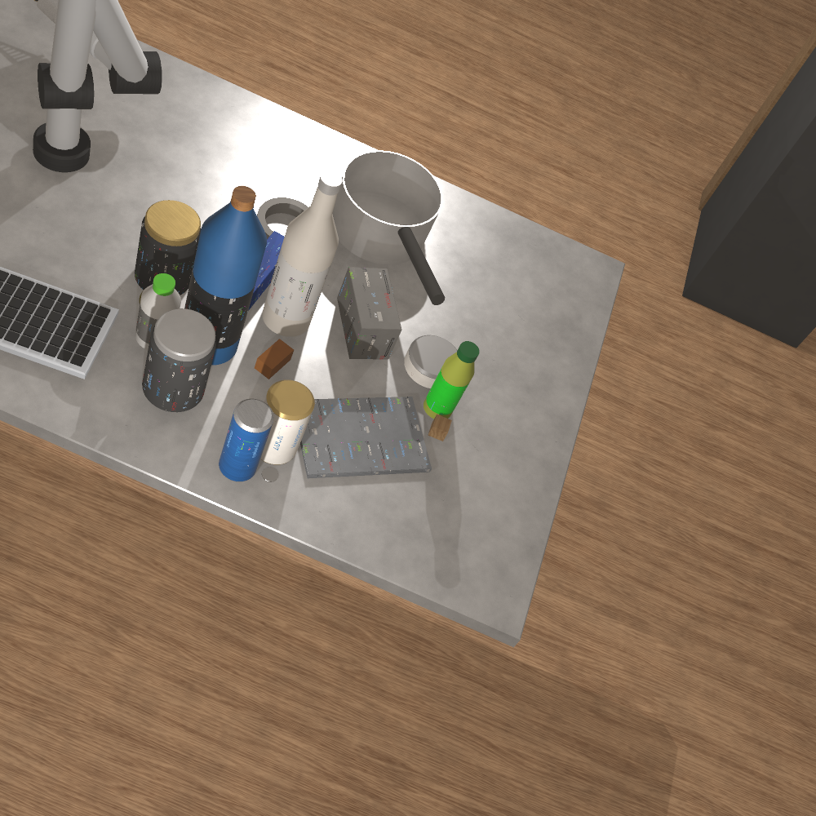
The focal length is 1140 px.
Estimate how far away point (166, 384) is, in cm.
155.4
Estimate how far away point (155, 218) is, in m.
1.63
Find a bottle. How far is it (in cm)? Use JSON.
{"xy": [303, 263], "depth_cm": 161.4}
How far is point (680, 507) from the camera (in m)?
2.62
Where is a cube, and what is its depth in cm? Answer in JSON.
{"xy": [440, 427], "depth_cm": 170.0}
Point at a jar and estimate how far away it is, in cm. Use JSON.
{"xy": [167, 244], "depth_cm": 162.4}
